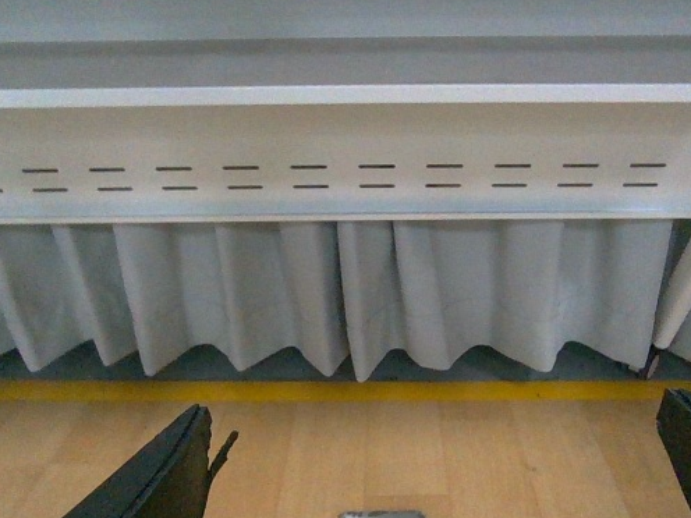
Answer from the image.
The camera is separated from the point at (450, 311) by 0.943 m.
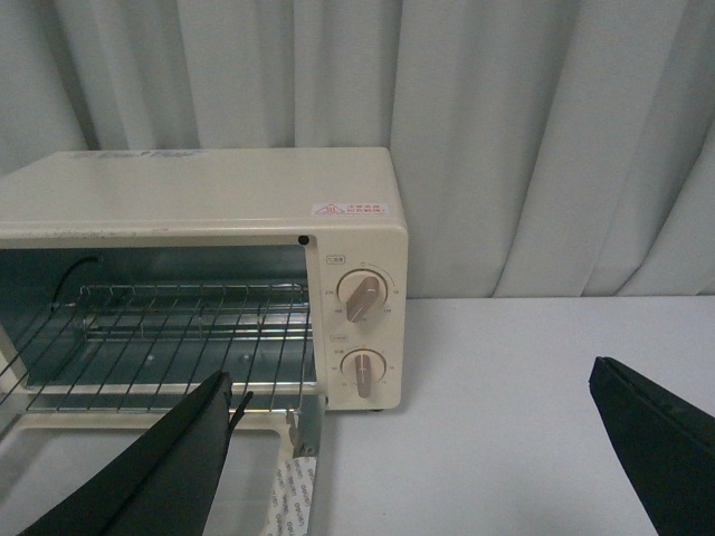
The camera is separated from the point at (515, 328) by 0.545 m.
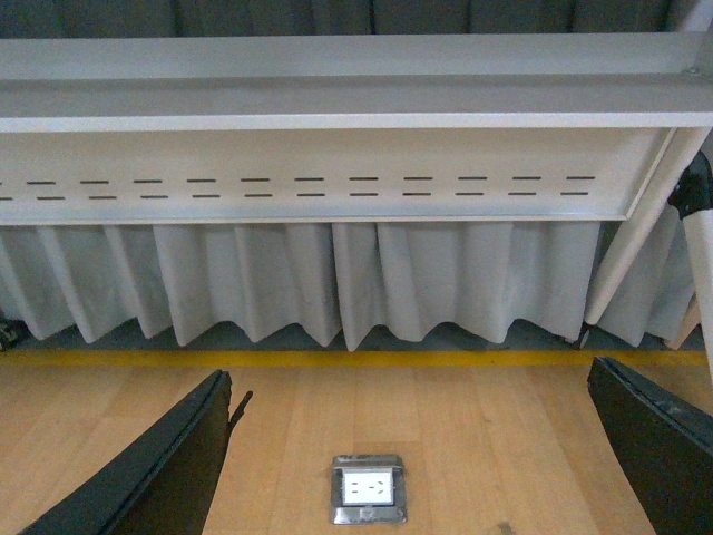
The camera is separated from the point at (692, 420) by 0.075 m.
